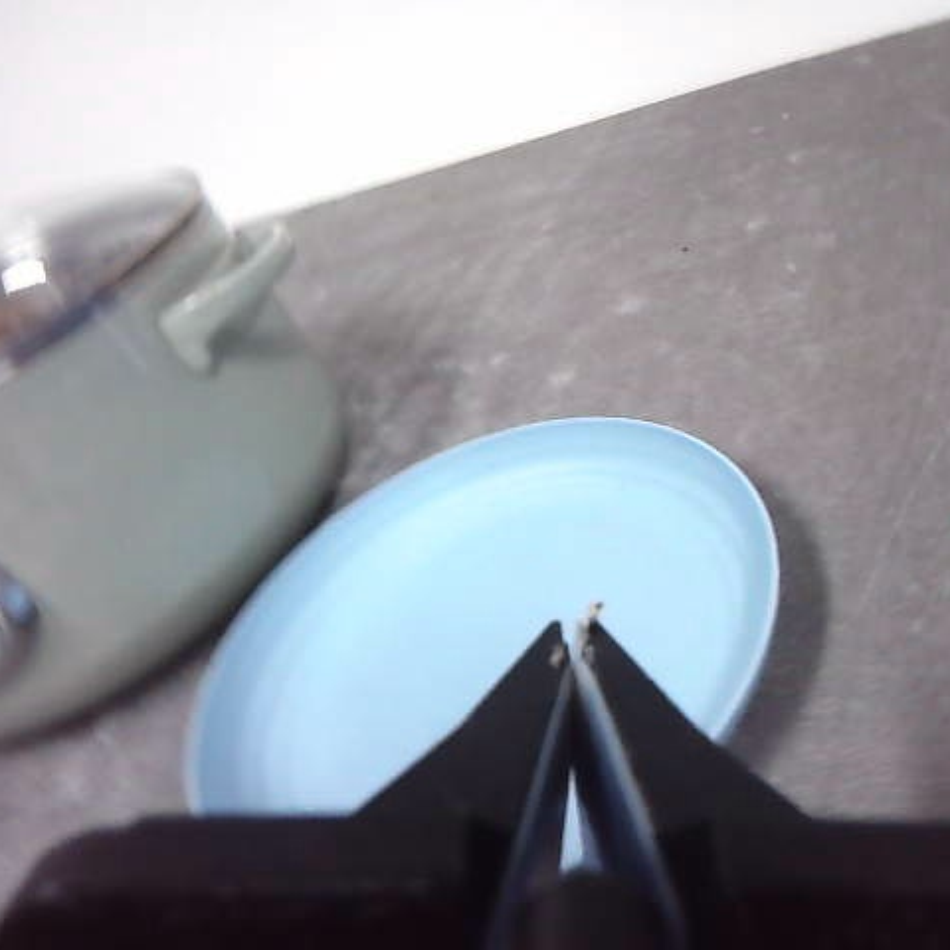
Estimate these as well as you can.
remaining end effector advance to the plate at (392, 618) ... 175 mm
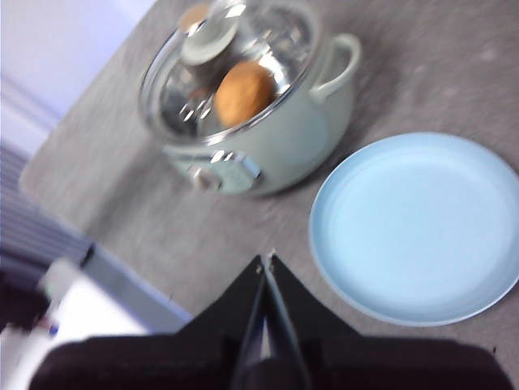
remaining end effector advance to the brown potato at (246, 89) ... 334 mm
